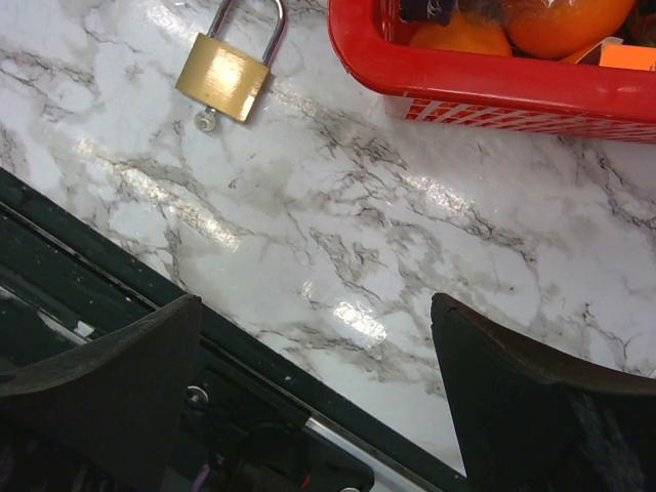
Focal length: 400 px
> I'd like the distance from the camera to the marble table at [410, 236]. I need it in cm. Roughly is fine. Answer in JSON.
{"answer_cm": 36}
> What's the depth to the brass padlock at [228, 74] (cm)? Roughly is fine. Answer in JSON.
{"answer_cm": 33}
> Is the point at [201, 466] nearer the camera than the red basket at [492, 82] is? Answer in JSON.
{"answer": false}
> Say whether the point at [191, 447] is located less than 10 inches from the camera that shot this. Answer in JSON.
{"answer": false}
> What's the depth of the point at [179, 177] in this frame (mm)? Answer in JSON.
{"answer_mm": 362}
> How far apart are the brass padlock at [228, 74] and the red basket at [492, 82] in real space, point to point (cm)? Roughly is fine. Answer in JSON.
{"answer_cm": 27}
